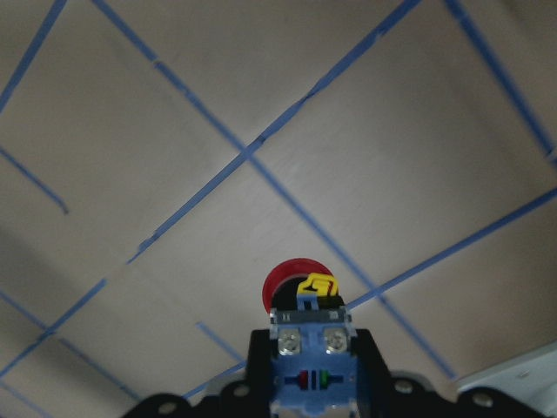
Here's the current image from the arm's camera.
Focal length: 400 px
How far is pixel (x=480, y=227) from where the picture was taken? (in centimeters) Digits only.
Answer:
45.0
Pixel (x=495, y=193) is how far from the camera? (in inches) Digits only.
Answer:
16.8
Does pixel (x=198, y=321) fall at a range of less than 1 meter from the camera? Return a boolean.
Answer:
True
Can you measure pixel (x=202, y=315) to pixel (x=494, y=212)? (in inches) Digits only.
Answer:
16.2
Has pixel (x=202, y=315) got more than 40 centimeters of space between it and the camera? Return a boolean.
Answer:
True
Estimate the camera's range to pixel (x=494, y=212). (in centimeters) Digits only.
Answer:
43.9
